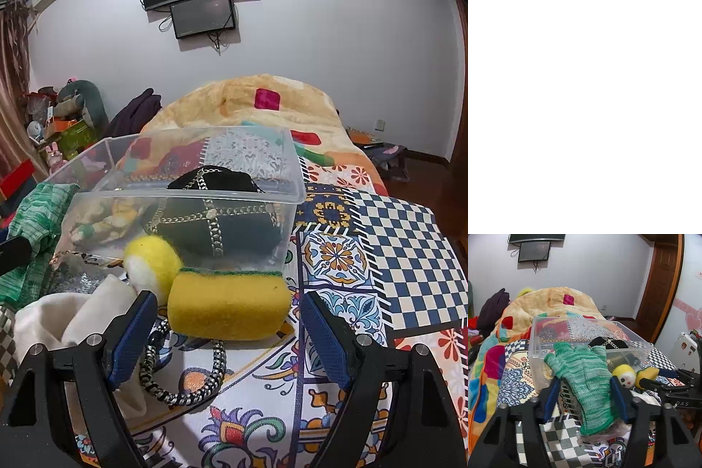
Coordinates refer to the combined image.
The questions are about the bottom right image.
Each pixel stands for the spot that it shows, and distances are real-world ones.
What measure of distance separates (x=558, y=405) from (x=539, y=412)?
0.325ft

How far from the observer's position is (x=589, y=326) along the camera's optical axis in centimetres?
32.9

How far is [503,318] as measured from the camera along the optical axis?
1.735 feet

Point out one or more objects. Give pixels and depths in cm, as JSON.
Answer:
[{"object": "glove", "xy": [585, 378], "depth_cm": 10.7}]

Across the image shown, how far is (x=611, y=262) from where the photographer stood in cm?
132.7

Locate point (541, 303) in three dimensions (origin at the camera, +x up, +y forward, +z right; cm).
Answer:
(32.5, 66.1, -29.6)

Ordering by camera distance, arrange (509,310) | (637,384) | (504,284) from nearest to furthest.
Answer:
(637,384)
(509,310)
(504,284)

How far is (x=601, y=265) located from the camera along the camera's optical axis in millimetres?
1328

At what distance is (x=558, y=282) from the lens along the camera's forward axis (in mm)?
1321

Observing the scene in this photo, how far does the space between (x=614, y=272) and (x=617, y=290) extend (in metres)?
0.347

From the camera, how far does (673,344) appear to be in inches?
39.58

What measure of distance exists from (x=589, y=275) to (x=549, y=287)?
2.063ft

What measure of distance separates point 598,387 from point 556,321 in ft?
0.717

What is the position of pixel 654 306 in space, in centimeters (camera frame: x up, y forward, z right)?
(84.4, 169.0, 132.7)

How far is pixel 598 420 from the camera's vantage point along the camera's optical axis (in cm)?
9.0

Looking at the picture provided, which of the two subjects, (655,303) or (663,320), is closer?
(663,320)

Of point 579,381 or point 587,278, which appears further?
point 587,278

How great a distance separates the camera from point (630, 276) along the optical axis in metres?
1.607
